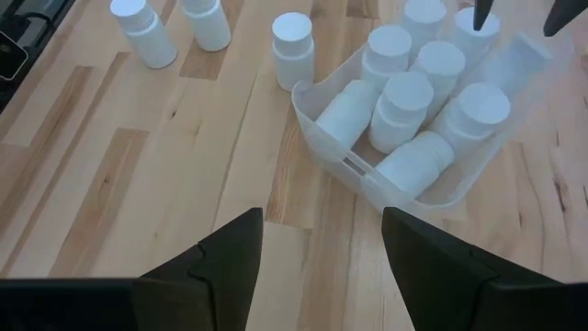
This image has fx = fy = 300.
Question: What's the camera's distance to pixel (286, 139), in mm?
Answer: 298 mm

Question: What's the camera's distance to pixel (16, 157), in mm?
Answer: 306 mm

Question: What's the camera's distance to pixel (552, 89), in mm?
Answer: 305 mm

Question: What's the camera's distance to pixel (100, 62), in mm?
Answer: 352 mm

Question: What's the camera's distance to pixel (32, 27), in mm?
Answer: 359 mm

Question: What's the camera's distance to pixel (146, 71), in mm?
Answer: 343 mm

